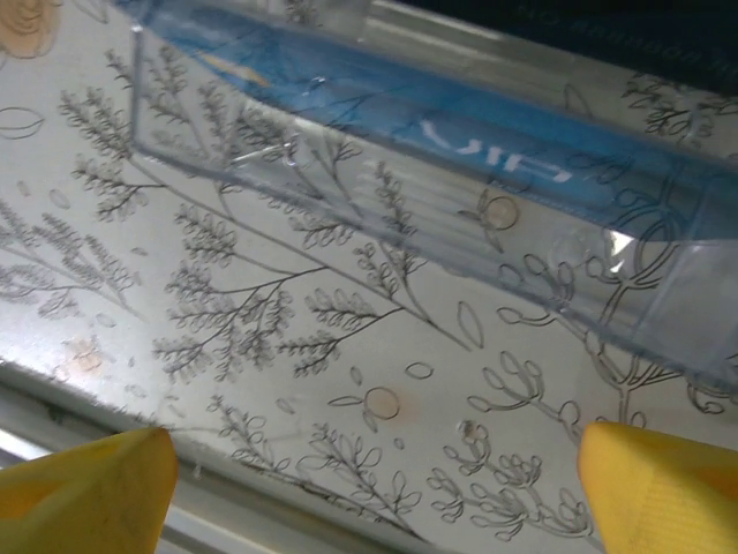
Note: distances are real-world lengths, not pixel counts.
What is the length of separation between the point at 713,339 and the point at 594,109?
0.166 ft

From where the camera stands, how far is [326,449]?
0.398ft

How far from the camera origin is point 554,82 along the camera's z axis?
84mm

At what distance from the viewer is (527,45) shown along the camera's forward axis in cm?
8.4

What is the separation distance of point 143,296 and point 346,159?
0.072 m

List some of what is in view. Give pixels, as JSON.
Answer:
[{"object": "clear rack", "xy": [232, 139]}]

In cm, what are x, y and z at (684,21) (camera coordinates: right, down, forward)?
(5.3, -4.4, 7.6)

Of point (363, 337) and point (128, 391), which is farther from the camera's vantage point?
point (128, 391)

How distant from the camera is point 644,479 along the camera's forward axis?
73 mm

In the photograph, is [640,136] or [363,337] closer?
[640,136]

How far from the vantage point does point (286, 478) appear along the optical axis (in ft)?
0.421

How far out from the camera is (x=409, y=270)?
102 mm

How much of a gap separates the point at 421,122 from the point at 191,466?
4.77 inches

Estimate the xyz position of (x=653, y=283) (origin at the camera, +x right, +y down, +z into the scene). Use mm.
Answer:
(55, 1, 88)

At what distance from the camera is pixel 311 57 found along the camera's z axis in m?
0.096

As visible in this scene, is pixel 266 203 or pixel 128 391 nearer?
pixel 266 203

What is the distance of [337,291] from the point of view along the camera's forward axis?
0.109 meters

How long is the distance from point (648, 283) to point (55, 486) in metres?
0.110
